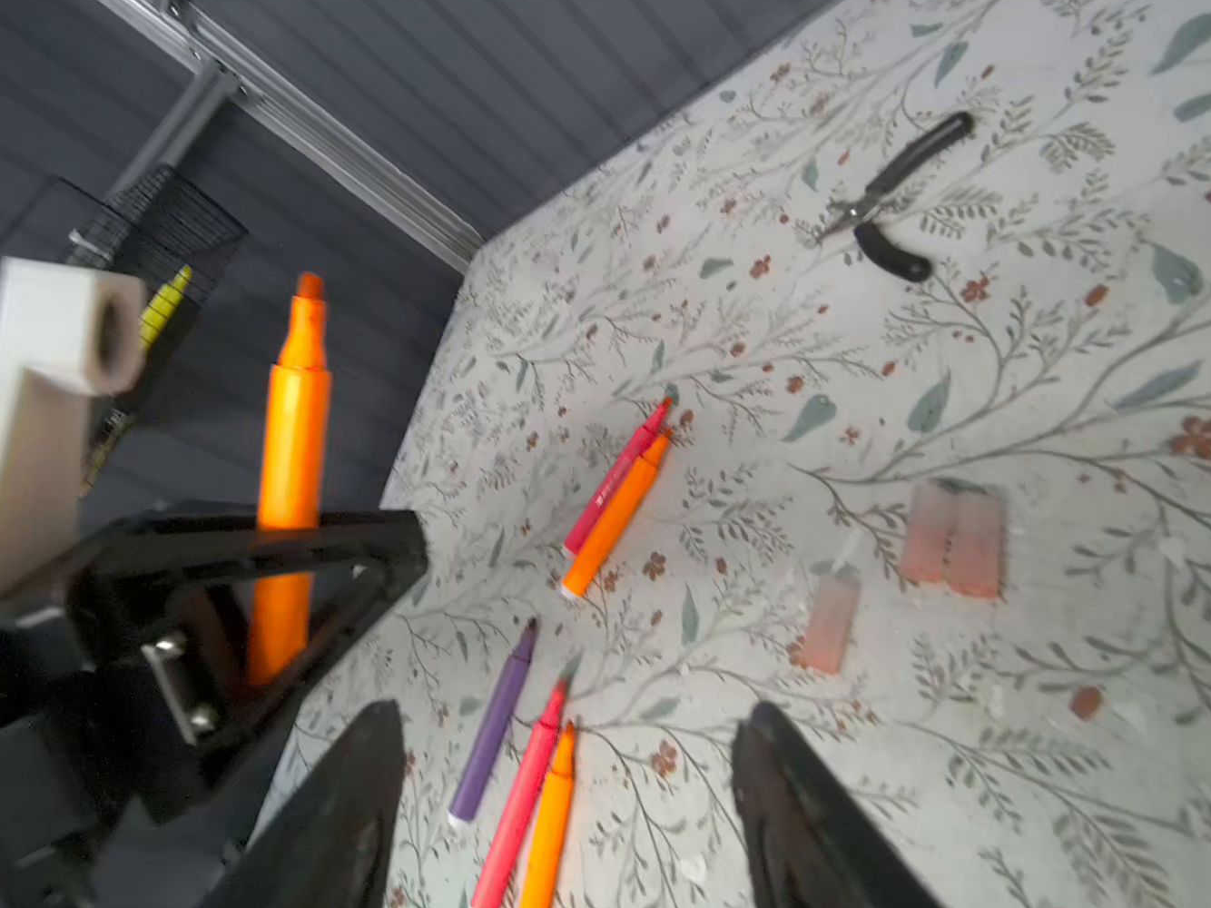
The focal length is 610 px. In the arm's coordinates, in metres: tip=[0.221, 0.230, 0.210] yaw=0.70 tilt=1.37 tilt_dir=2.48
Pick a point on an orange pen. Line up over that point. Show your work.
Orange pen: pixel (290, 461)
Spot straight below the gripper: (1025, 900)
Offset right in the image ≈ -0.079 m
Offset up in the image ≈ 0.082 m
Image right, in the arm's axes = (cos(yaw), sin(yaw)) = (cos(0.70), sin(0.70)) = (0.765, 0.644)
Image up, in the arm's axes = (-sin(yaw), cos(yaw)) = (-0.644, 0.765)
Move = offset right × image right + offset up × image up = -0.079 × (0.765, 0.644) + 0.082 × (-0.644, 0.765) = (-0.113, 0.012) m
Goal = tip + move = (0.221, 0.230) + (-0.113, 0.012) = (0.108, 0.242) m
Length of the move = √((-0.113)² + 0.012²) = 0.114 m
Lined up already (within 0.02 m)? 0.114 ≥ 0.02, so no
